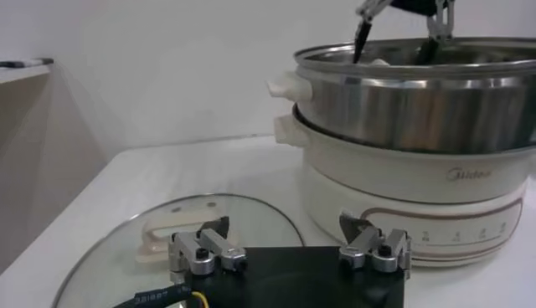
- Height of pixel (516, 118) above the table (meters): 0.178
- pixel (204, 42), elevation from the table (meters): 0.226
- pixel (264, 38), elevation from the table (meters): 0.226
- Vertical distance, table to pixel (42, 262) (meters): 0.000
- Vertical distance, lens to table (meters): 0.260
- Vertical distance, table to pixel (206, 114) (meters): 0.068
